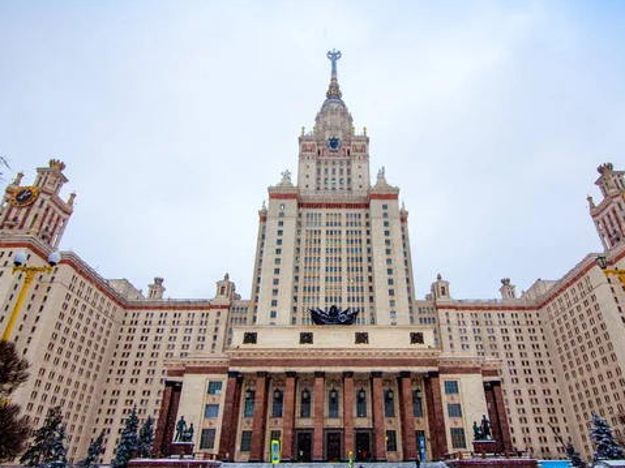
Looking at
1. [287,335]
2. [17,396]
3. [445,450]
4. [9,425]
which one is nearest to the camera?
[9,425]

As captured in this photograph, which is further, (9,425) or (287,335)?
(287,335)

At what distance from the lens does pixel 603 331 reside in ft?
250

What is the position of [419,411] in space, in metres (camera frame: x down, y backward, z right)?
(21.09, -51.56, 12.78)

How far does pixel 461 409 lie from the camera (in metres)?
51.5

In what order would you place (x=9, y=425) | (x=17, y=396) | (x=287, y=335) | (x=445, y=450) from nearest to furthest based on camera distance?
(x=9, y=425)
(x=445, y=450)
(x=287, y=335)
(x=17, y=396)

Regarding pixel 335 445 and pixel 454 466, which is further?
pixel 335 445

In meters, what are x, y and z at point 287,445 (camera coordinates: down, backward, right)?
(22.87, -47.97, -2.58)

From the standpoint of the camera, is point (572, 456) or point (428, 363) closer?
point (428, 363)

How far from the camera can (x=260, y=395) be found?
5121cm

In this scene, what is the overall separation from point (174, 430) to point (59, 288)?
4309 cm

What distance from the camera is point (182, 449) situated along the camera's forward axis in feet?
146

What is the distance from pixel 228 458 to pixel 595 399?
67.5 metres

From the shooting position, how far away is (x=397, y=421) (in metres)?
51.4

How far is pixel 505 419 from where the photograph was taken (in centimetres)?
5139

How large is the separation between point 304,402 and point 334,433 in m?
5.08

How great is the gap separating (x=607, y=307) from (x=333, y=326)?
54.0 metres

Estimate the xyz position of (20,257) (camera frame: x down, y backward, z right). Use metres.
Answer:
(0.94, -18.43, -11.71)

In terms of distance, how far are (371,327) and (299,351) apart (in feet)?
31.5

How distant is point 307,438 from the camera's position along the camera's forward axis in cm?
5196

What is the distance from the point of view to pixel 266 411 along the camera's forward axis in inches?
2071

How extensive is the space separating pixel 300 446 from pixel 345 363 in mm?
10733

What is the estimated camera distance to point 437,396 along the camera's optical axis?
163 ft
